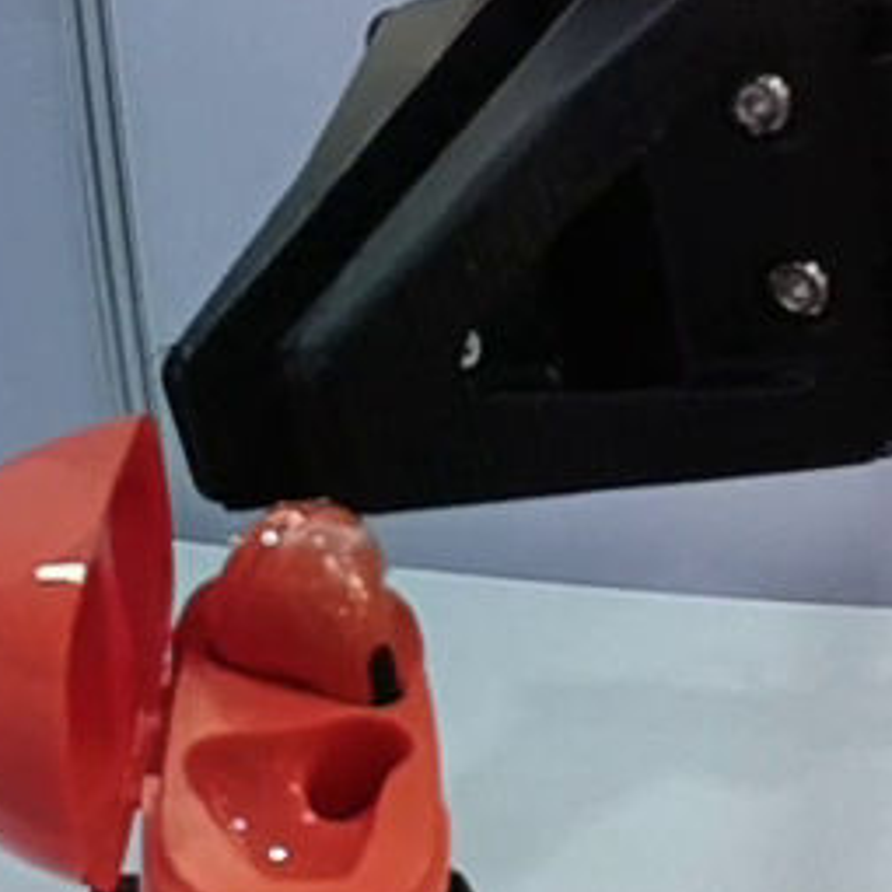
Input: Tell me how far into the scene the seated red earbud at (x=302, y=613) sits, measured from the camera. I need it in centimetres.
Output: That's 8.7 cm.
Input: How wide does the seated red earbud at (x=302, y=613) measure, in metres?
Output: About 0.016 m across.
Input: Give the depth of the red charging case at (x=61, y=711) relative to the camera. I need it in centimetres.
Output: The depth is 7.7 cm.
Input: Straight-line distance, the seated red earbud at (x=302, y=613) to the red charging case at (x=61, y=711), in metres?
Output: Approximately 0.020 m.
